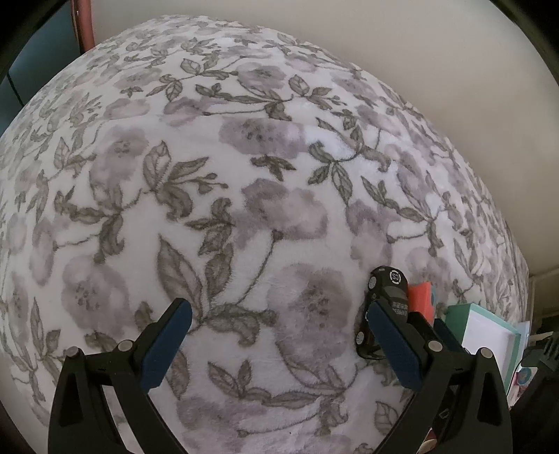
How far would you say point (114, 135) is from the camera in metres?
0.143

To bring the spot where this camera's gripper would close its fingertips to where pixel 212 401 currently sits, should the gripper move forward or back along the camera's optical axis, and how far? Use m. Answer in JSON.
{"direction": "back", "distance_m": 0.022}

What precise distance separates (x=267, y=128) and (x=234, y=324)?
159 mm

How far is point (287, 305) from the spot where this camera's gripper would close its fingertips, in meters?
0.013

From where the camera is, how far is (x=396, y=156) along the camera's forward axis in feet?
0.677

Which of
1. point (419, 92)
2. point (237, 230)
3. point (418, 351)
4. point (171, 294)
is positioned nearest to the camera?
point (418, 351)

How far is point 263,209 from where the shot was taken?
154mm

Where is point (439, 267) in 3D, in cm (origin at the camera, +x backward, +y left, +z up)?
(-17.6, -16.7, -2.9)

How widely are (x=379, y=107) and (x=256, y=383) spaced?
343 millimetres

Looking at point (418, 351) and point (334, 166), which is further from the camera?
point (334, 166)

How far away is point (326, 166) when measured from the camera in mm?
178

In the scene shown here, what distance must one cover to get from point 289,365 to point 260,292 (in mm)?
55

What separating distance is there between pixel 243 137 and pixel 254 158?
23 mm

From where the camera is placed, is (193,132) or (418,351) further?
(193,132)

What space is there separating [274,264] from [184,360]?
9.0 cm

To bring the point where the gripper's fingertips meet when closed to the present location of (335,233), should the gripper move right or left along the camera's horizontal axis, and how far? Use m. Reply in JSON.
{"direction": "right", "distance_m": 0.044}

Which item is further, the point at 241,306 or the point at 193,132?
the point at 193,132

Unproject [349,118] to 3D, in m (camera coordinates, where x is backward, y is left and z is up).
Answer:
(-0.205, -0.080, 0.138)

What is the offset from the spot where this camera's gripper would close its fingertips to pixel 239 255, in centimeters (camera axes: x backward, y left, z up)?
(-1.1, 2.6, 2.5)

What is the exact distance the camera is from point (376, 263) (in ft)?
0.529

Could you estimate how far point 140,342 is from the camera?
6.5cm

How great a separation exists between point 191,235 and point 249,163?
73 millimetres

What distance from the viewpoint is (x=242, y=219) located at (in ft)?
0.488

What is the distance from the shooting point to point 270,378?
0.122 metres

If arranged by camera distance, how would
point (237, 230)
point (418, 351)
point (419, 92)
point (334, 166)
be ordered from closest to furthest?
1. point (418, 351)
2. point (237, 230)
3. point (334, 166)
4. point (419, 92)

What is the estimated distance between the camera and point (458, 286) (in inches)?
6.95

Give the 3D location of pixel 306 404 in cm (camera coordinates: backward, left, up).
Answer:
(-12.0, -2.0, -11.8)
